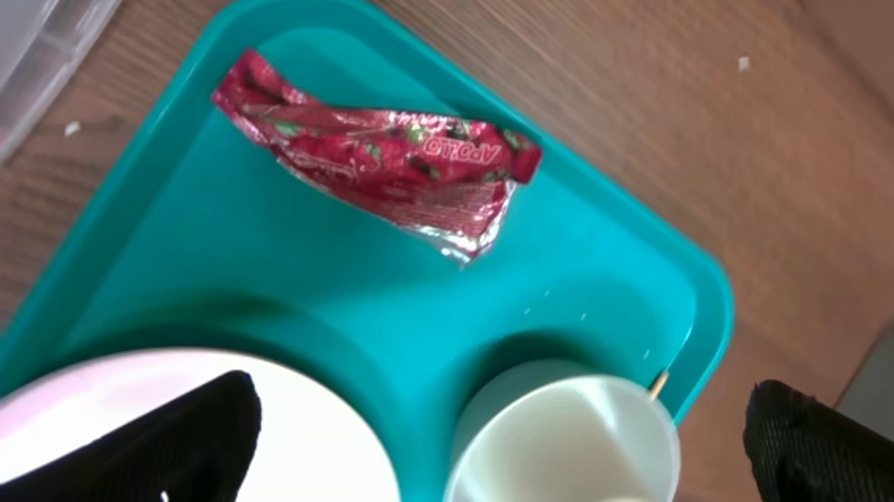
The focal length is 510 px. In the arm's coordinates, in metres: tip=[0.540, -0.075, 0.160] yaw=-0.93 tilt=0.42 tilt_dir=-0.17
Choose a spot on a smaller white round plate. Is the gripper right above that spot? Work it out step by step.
Smaller white round plate: at (320, 461)
Going straight down, the gripper lands at: (399, 236)
Gap right in the image: about -0.041 m
Gap up in the image: about -0.103 m
Image right, in the arm's axes = (cos(yaw), sin(yaw)) = (cos(-0.93), sin(-0.93)) = (0.598, -0.802)
Image up, in the arm's axes = (-sin(yaw), cos(yaw)) = (0.802, 0.598)
Move = gap right * image right + gap up * image up = -0.041 * (0.598, -0.802) + (-0.103) * (0.802, 0.598) = (-0.107, -0.029) m
Target = tip + move = (0.540, -0.075) + (-0.107, -0.029) = (0.433, -0.104) m
Distance to move = sqrt((-0.107)^2 + (-0.029)^2) = 0.111 m
Lined up (within 0.02 m)? 0.111 >= 0.02, so no
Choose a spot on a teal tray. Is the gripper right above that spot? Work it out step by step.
Teal tray: at (214, 257)
Going straight down, the gripper lands at: (399, 236)
Gap right in the image: about -0.079 m
Gap up in the image: about -0.006 m
Image right, in the arm's axes = (cos(yaw), sin(yaw)) = (cos(-0.93), sin(-0.93)) = (0.598, -0.802)
Image up, in the arm's axes = (-sin(yaw), cos(yaw)) = (0.802, 0.598)
Move = gap right * image right + gap up * image up = -0.079 * (0.598, -0.802) + (-0.006) * (0.802, 0.598) = (-0.052, 0.060) m
Target = tip + move = (0.540, -0.075) + (-0.052, 0.060) = (0.488, -0.015) m
Distance to move = sqrt((-0.052)^2 + 0.060^2) = 0.079 m
Lined up (within 0.02 m)? 0.079 >= 0.02, so no
